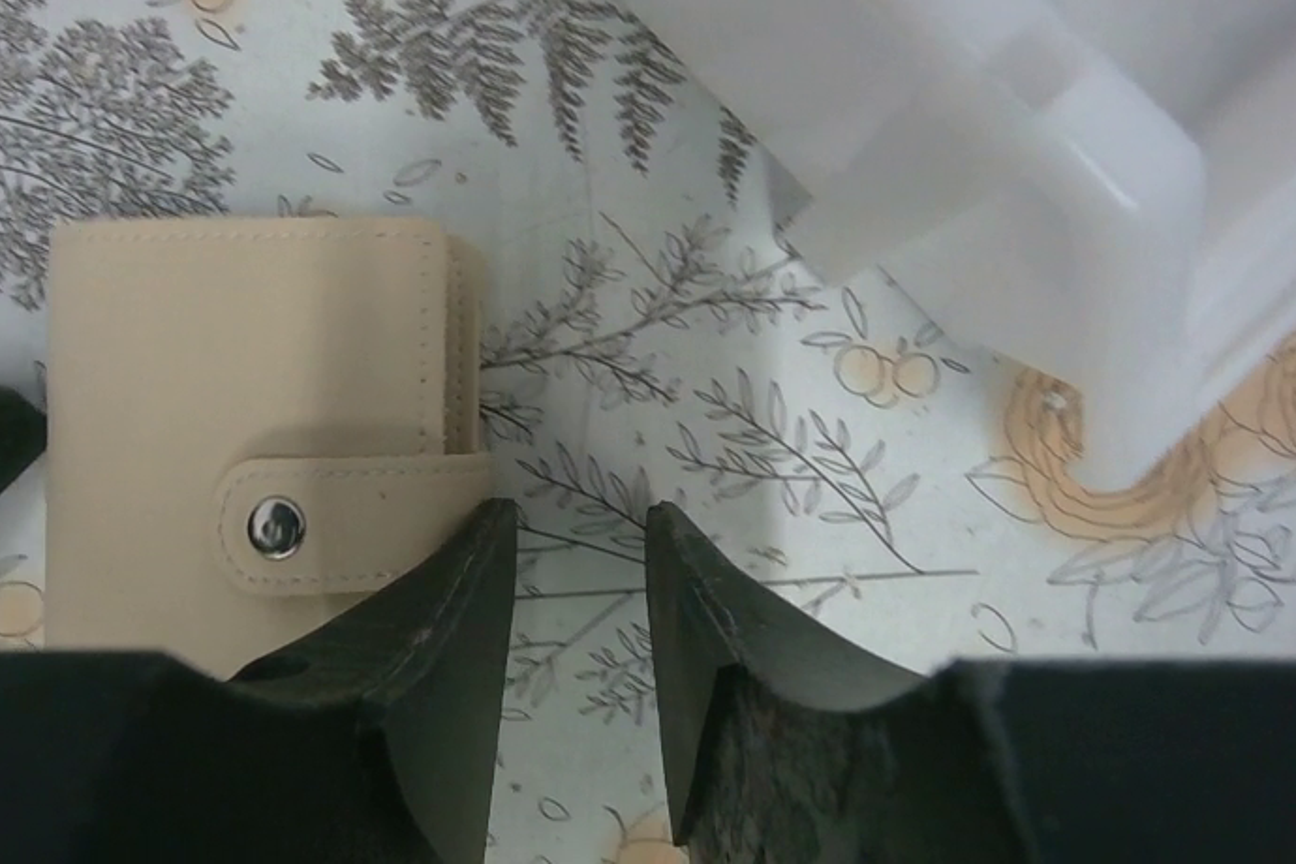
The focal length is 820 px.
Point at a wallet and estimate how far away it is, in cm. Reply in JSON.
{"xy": [273, 468], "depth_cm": 13.0}
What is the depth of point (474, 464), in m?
0.136
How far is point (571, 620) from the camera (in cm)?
15.4
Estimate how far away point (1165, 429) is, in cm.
11.1
